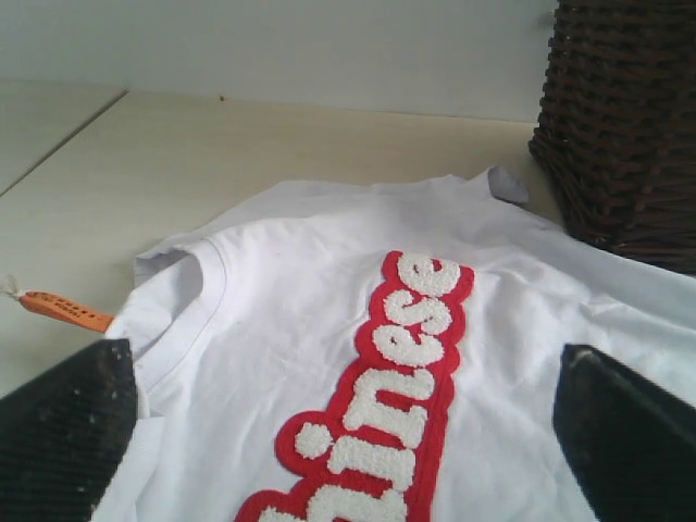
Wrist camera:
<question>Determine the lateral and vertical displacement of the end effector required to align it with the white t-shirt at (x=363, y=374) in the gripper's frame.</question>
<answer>0.9 centimeters right, then 12.3 centimeters down.</answer>
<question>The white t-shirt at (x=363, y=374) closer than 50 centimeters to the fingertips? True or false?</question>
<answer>True.</answer>
